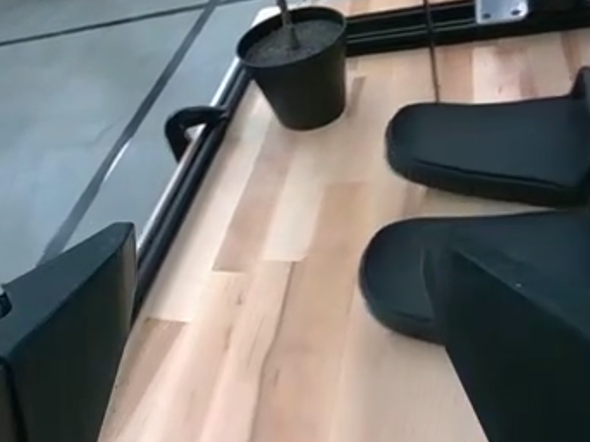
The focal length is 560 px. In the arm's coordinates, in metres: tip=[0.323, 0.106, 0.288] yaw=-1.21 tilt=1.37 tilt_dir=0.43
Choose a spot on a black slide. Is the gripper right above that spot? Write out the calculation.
Black slide: at (525, 152)
Going straight down, the gripper lands: below the image
Offset right in the image: about 0.142 m
Offset up in the image: about 0.244 m
Image right, in the arm's axes = (cos(yaw), sin(yaw)) = (cos(-1.21), sin(-1.21)) = (0.353, -0.936)
Image up, in the arm's axes = (-sin(yaw), cos(yaw)) = (0.936, 0.353)
Move = offset right * image right + offset up * image up = 0.142 * (0.353, -0.936) + 0.244 * (0.936, 0.353) = (0.279, -0.047) m
Goal = tip + move = (0.323, 0.106) + (0.279, -0.047) = (0.602, 0.059) m
Distance to move = sqrt(0.279^2 + (-0.047)^2) = 0.283 m
Lined up (within 0.02 m)? 0.283 >= 0.02, so no
